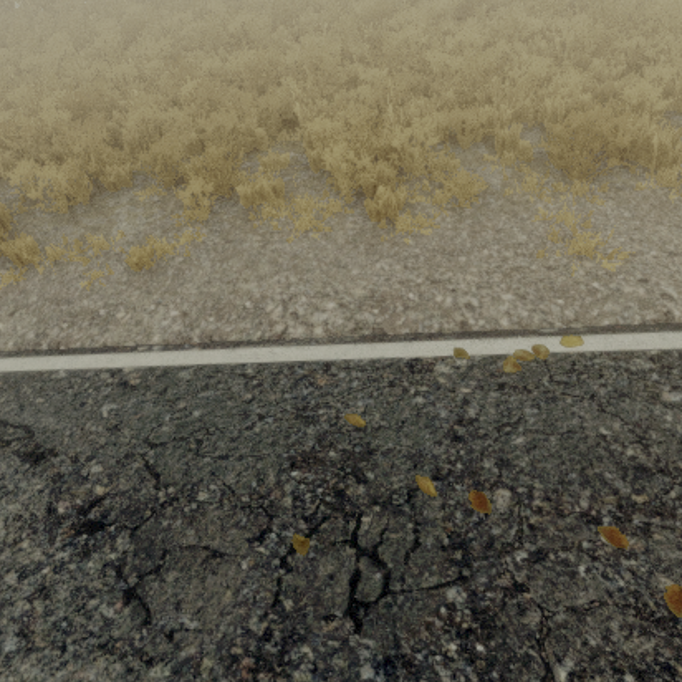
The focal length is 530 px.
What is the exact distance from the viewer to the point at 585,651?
114 inches

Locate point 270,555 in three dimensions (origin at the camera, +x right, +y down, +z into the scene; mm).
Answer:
(-436, 1250, 3250)

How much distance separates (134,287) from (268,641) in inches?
141

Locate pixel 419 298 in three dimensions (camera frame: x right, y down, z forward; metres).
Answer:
(0.67, -0.39, 4.79)

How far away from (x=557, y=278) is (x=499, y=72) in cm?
385

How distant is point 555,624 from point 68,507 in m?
2.96

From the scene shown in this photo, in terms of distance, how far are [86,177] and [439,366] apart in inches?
198

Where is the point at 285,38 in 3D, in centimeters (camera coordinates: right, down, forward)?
(-103, -562, 925)

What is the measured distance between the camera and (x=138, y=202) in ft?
20.6

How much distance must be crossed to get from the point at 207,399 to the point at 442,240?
276 cm

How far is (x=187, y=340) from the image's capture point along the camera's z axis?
15.3 feet

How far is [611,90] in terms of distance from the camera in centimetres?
667

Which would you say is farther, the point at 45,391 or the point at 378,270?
the point at 378,270

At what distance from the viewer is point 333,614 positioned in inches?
119

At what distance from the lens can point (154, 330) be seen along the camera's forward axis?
478 cm

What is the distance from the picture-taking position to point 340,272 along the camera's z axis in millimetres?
5119

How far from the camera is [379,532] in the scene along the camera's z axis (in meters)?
3.31

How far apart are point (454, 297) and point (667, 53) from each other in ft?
16.8

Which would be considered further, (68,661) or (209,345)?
(209,345)

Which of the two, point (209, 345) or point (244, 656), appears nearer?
point (244, 656)

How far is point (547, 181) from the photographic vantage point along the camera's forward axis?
5739mm

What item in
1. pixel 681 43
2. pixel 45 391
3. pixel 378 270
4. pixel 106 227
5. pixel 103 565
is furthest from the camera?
pixel 681 43

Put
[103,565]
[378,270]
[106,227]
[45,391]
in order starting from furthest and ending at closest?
[106,227], [378,270], [45,391], [103,565]
